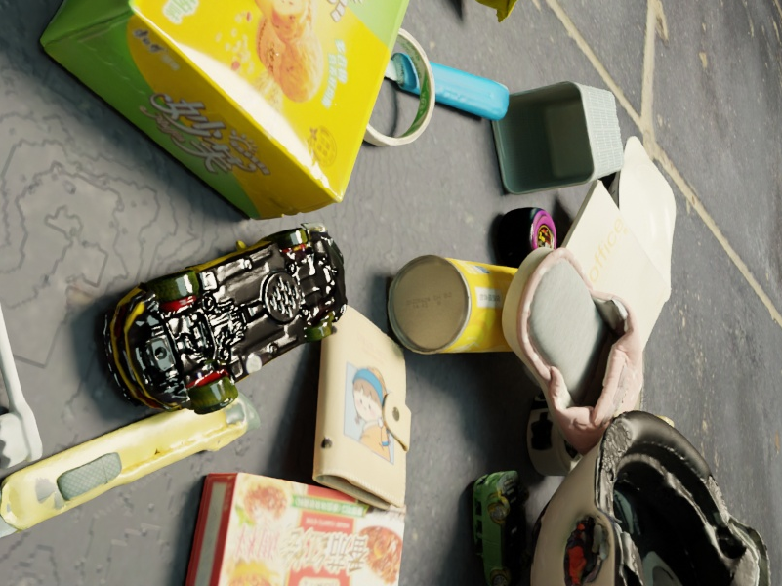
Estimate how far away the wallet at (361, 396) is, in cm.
56.8
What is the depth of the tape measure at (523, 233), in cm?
78.9
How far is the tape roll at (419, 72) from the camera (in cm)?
64.2
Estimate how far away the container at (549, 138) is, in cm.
83.2
